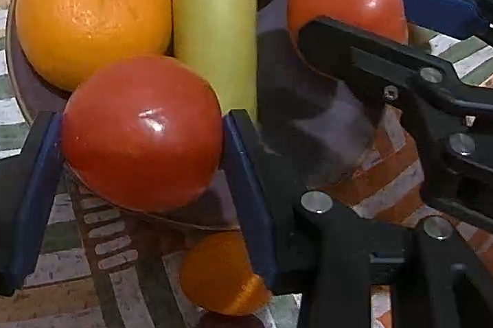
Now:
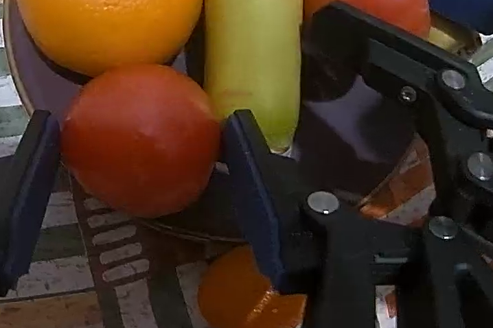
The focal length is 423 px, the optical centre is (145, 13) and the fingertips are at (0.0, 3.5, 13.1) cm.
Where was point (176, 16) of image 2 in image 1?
[148, 42]
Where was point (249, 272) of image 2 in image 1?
[227, 259]
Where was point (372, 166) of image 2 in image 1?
[341, 157]
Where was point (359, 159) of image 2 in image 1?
[327, 151]
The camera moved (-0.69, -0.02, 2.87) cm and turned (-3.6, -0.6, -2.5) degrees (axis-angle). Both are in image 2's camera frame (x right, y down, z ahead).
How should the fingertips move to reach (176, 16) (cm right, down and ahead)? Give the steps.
Match in image 1: (148, 42)
Lens distortion: small
Corrected for the turn = (148, 42) rotated by (3.6, 0.6, 2.5) degrees = (152, 16)
Parallax in x = 152 − 176 = -24 px
Pixels from centre = 152 − 145 = 7 px
Depth = (focal length × move right − pixels from centre × move ahead) / parallax = (423 × (-0.69) − 7 × 2.87) / (-24) = (-291.87 − 20.09) / (-24) = -311.96 / (-24) = 13.0 cm
Right of the camera = (x − centre x) × depth / focal length = (176 − 145) × 13.0 / 423 = 1.0 cm
Down from the camera = (y − centre y) × depth / focal length = (16 − 13) × 13.0 / 423 = 0.1 cm
From the fingertips = (right, down, depth) − fingertips = (1.0, 0.1, 13.0) − (0.0, 3.5, 13.1) = (1.0, -3.4, -0.1) cm
If I closed now, would that point be between the fingertips? no
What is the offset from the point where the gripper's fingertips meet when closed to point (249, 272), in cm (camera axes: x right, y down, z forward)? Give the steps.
Match in image 1: (227, 259)
Lens distortion: too large to triangulate
Depth by eye ≈ 10.6 cm
Right of the camera ≈ 3.1 cm
Down from the camera ≈ 7.7 cm
From the fingertips = (right, down, depth) − fingertips = (3.1, 7.7, 10.6) − (0.0, 3.5, 13.1) = (3.1, 4.2, -2.5) cm
If I closed now, would that point be between the fingertips? no
